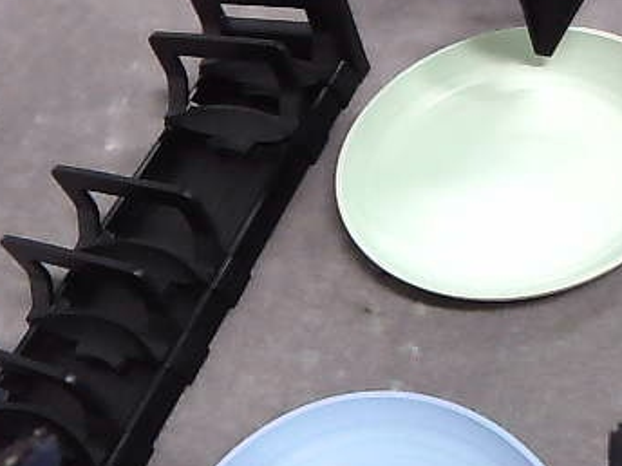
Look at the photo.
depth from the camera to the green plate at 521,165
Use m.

0.475

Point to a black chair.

Not in view.

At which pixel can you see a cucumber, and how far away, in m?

Not found.

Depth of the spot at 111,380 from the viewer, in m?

0.461

